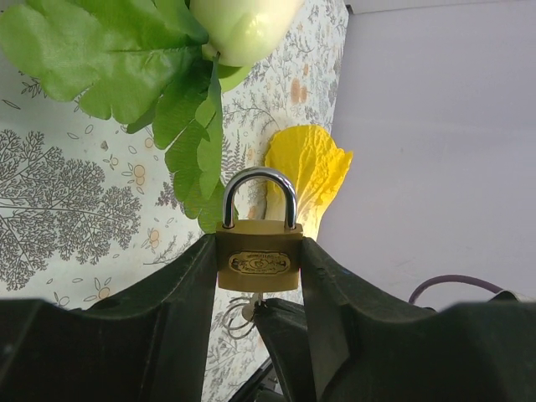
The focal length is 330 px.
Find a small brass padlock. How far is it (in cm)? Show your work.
Location: (257, 251)
Endpoints: (216, 229), (302, 229)
Apparent size = 302 - 216 = 86 px
Real size ≈ 3.6 cm
Distance from the camera = focal length × real size / apparent size = 330 × 3.6 / 86 = 13.8 cm
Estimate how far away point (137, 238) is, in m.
0.266
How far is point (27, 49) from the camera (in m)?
0.107
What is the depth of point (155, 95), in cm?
15.2
